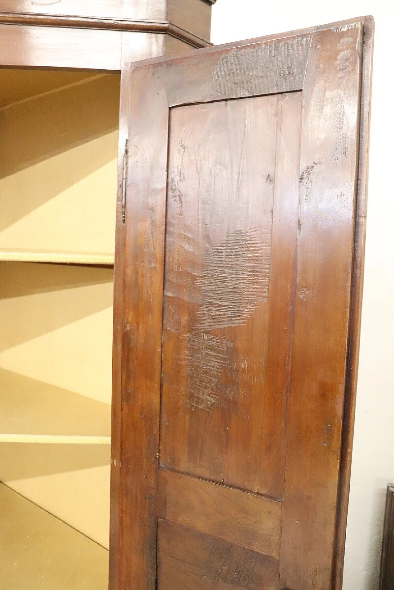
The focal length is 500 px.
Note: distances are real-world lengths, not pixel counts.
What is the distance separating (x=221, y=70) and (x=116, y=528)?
105cm

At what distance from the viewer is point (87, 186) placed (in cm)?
163

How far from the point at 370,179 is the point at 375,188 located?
0.03 meters

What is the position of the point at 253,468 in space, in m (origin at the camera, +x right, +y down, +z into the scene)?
(0.12, 0.35, 1.02)

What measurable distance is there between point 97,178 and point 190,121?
63 cm

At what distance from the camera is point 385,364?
56.5 inches

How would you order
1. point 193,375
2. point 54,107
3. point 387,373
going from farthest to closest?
point 54,107 > point 387,373 > point 193,375

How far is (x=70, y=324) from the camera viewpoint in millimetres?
1723

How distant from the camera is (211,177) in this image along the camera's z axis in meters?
1.03

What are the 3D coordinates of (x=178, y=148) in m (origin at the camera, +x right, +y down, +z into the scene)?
(-0.04, -0.31, 1.06)

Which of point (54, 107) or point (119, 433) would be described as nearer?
point (119, 433)

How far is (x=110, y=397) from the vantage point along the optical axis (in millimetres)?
1616

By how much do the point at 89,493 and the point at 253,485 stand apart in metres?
0.87

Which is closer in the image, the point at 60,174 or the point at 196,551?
the point at 196,551

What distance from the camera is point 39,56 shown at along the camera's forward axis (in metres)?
1.18

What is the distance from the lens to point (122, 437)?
117 centimetres

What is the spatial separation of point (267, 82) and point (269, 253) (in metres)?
0.33

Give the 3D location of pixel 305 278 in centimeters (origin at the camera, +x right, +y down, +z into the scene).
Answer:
(20, -3, 94)

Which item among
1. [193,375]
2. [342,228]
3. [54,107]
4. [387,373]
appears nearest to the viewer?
[342,228]

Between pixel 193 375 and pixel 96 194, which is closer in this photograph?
pixel 193 375

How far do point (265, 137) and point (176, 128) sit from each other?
0.67ft

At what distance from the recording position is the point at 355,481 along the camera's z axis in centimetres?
147

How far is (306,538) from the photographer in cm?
96
